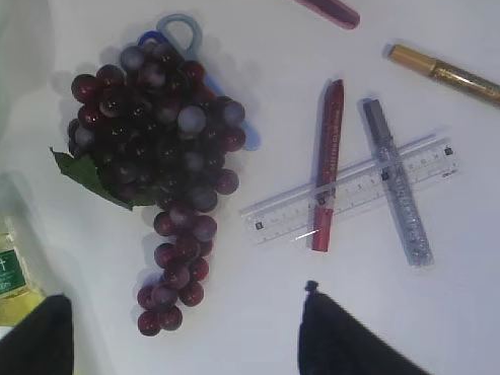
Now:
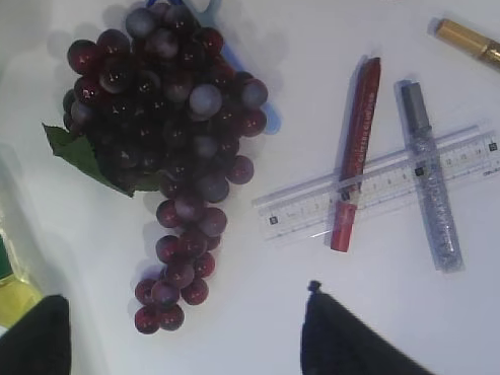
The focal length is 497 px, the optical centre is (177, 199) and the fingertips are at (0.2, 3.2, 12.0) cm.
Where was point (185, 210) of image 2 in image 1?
[179, 218]
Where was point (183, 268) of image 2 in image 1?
[179, 269]
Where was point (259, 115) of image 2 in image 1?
[238, 131]
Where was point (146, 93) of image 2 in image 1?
[140, 116]
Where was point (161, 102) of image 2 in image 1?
[153, 125]
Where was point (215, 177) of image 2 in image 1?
[204, 188]
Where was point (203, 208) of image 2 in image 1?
[195, 216]
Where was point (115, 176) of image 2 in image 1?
[115, 191]
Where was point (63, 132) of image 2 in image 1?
[68, 157]
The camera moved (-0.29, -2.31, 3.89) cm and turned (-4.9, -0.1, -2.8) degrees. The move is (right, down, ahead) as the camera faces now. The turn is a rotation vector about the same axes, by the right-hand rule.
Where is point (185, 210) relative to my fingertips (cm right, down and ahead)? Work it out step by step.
Match in image 1: (179, 218)
Lens distortion: small
Without the rotation = (179, 218) rotated by (4.9, 0.1, 2.8) degrees = (180, 176)
Parallax in y = 176 - 210 = -34 px
Pixels from centre = 176 - 199 = -23 px
Depth = (focal length × move down - pixels from centre × move ahead) / parallax = (497 × (-2.31) - (-23) × 3.89) / (-34) = (-1148.07 - (-89.47)) / (-34) = -1058.6 / (-34) = 31.1 cm
Right of the camera = (x - centre x) × depth / focal length = (185 - 177) × 31.1 / 497 = 0.5 cm
Down from the camera = (y - centre y) × depth / focal length = (210 - 199) × 31.1 / 497 = 0.7 cm
Offset = (right, down, depth) - fingertips = (0.5, 0.7, 31.1) - (0.2, 3.2, 12.0) = (0.3, -2.5, 19.1) cm
Would closing now pinch that exact spot? no
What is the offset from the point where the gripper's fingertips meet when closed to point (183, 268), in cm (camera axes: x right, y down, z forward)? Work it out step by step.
Match in image 1: (179, 269)
Lens distortion: small
Without the rotation = (179, 269) rotated by (4.9, 0.1, 2.8) degrees = (177, 226)
Parallax in y = 226 - 268 = -42 px
Pixels from centre = 226 - 199 = 27 px
Depth = (focal length × move down - pixels from centre × move ahead) / parallax = (497 × (-2.31) - 27 × 3.89) / (-42) = (-1148.07 - 105.03) / (-42) = -1253.1 / (-42) = 29.8 cm
Right of the camera = (x - centre x) × depth / focal length = (183 - 177) × 29.8 / 497 = 0.4 cm
Down from the camera = (y - centre y) × depth / focal length = (268 - 199) × 29.8 / 497 = 4.1 cm
Offset = (right, down, depth) - fingertips = (0.4, 4.1, 29.8) - (0.2, 3.2, 12.0) = (0.2, 0.9, 17.8) cm
Would closing now pinch that exact spot? no
